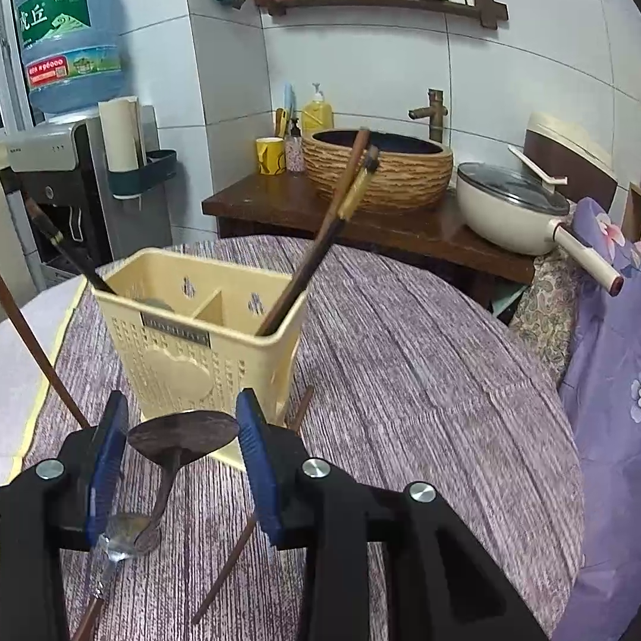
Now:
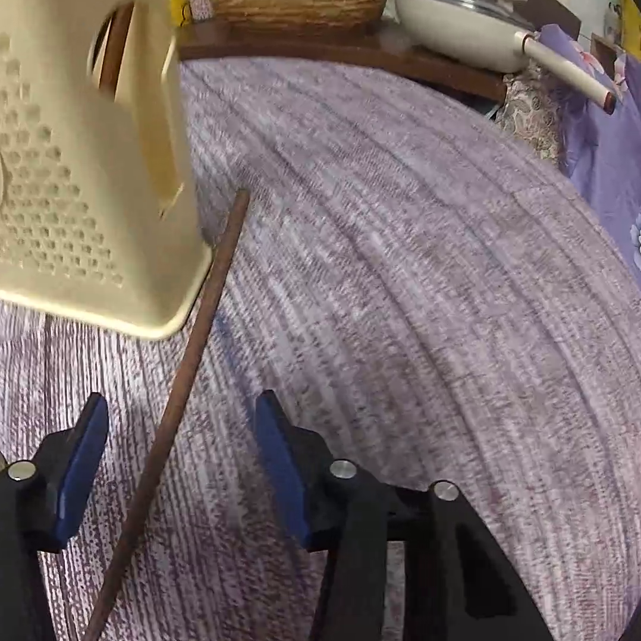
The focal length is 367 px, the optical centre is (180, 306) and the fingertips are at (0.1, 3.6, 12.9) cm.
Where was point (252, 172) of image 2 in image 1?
[318, 374]
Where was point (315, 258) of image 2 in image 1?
[342, 440]
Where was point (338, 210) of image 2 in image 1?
[363, 408]
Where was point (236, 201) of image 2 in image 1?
[305, 395]
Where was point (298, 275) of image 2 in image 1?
[331, 448]
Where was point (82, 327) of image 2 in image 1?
[210, 459]
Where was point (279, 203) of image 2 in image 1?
[330, 401]
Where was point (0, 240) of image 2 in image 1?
[179, 408]
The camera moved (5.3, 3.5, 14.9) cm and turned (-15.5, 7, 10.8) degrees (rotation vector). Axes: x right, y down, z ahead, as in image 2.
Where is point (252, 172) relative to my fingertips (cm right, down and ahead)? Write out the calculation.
Match in image 1: (318, 374)
Lens distortion: too large to triangulate
Depth ≈ 22.9 cm
Right of the camera ≈ 4.8 cm
Down from the camera ≈ -8.9 cm
Offset = (right, down, depth) − fingertips = (4.8, -8.9, 22.9) − (0.1, 3.6, 12.9) = (4.7, -12.5, 10.0) cm
Between the fingers? no
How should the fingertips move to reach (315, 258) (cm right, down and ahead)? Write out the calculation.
Match in image 1: (342, 440)
Lens distortion: too large to triangulate
Depth ≈ 17.3 cm
Right of the camera ≈ 6.7 cm
Down from the camera ≈ -2.4 cm
Offset = (right, down, depth) − fingertips = (6.7, -2.4, 17.3) − (0.1, 3.6, 12.9) = (6.6, -6.0, 4.4) cm
Between the fingers? no
